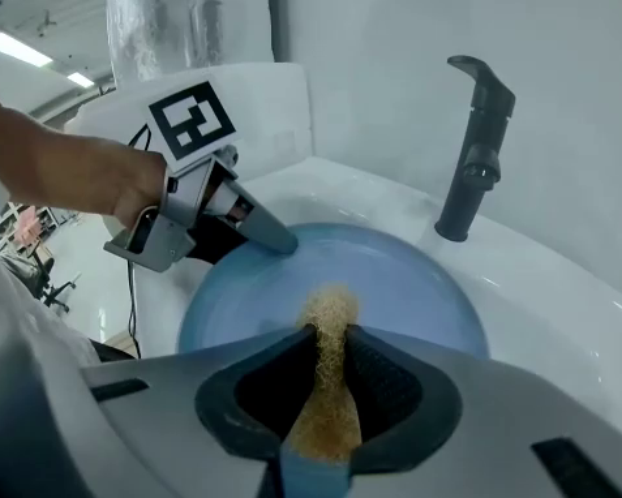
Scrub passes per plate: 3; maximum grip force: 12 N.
Verify: the surface at (355, 133) has smaller depth from the camera than the surface at (176, 170). Reply YES or NO.
NO
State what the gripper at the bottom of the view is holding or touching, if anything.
A tan, sponge-like scrubber
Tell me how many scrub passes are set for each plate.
Each plate is set to get 3 scrub passes.
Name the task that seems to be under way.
Washing a plate in a sink
How far off is the surface at (347, 359) from the sponge at (329, 385)? Answer in a sentence.
The sponge at (329, 385) and the surface at (347, 359) are 21 mm apart.
farther from camera: the surface at (373, 103) than the surface at (442, 217)? Reply YES or NO.
YES
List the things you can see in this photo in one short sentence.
A blue plate, a white sink, a black faucet, a tan scrubber, two grippers, a black-and-white square marker, a person's arm and ceiling lights are in view.
In this picture, how far from the camera is the sponge at (329, 385)? Answer in a sentence.
The distance from the camera to the sponge at (329, 385) is 104 mm.
